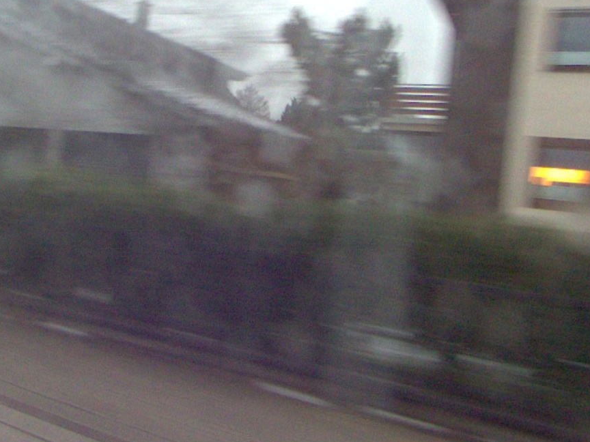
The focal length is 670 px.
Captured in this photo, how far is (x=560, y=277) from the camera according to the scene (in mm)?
4968

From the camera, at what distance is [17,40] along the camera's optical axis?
47.1 ft

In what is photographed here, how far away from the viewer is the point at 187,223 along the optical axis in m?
5.90

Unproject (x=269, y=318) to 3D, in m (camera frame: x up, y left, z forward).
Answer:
(-0.79, 0.23, 5.76)

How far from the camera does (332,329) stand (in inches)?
221

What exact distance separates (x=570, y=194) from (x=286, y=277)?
12.0 meters

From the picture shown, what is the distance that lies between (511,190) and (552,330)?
38.2 feet

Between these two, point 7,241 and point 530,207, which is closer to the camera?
point 7,241

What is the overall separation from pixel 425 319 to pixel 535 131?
12.0 m

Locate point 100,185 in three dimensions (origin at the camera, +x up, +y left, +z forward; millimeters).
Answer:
(332, 1933, 6492)

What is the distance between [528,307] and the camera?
16.6 feet

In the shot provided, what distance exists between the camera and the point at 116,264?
6139mm

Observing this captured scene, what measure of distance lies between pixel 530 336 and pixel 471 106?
39.7ft

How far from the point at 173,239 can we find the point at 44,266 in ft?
5.18

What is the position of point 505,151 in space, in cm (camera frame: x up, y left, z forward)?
(152, -463, 1624)

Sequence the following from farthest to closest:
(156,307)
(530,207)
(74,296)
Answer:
(530,207), (74,296), (156,307)

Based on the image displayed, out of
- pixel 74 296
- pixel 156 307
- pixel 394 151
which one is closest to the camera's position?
pixel 394 151

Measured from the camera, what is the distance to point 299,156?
9574 mm

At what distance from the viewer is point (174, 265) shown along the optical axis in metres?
5.96

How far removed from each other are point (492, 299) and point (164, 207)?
2.78 metres

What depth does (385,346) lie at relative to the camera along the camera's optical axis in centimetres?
548

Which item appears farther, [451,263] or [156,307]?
[156,307]

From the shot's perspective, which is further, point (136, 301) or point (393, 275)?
point (136, 301)
